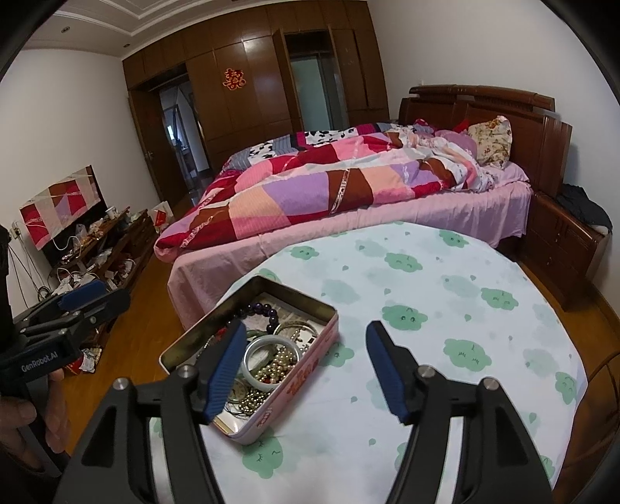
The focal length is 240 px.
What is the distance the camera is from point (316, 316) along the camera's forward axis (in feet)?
1.09

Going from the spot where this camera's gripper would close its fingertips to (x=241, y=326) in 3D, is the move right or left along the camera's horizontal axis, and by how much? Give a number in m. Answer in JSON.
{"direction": "left", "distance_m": 0.032}

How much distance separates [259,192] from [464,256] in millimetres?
773

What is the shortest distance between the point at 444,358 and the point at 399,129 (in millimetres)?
1754

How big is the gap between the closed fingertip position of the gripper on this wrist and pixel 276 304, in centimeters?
24.0

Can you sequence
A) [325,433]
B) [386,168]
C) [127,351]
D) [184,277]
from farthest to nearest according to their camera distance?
1. [127,351]
2. [386,168]
3. [184,277]
4. [325,433]

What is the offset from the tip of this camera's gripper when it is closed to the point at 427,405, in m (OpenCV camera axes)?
(0.039, 0.008, -0.071)

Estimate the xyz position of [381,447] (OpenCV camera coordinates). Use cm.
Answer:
(8.0, 18.6, 17.8)

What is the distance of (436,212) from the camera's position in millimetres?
855

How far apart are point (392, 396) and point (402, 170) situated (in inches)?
42.90

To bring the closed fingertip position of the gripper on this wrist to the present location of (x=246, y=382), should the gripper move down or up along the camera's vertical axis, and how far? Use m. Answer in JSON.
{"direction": "down", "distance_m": 0.098}

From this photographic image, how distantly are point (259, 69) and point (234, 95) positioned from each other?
19.43 inches

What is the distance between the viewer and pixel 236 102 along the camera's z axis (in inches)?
98.36

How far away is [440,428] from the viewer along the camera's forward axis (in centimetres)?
4.8

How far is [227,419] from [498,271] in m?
0.47

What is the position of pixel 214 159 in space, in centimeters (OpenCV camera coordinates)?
(-123.0, -146.0, 291.1)

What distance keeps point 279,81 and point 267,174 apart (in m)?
2.41

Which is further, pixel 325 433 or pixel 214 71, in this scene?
pixel 214 71

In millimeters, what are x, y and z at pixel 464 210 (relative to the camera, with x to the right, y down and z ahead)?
(720, -239, 855)

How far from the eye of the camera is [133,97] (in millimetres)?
2052

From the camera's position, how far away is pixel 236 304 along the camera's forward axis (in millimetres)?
347

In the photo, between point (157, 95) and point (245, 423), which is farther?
point (157, 95)

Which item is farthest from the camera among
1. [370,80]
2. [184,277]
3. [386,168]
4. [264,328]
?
[370,80]

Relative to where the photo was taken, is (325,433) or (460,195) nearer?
(325,433)

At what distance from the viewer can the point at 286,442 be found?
0.659 feet

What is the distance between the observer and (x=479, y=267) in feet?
1.09

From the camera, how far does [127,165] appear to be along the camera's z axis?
2.17 m
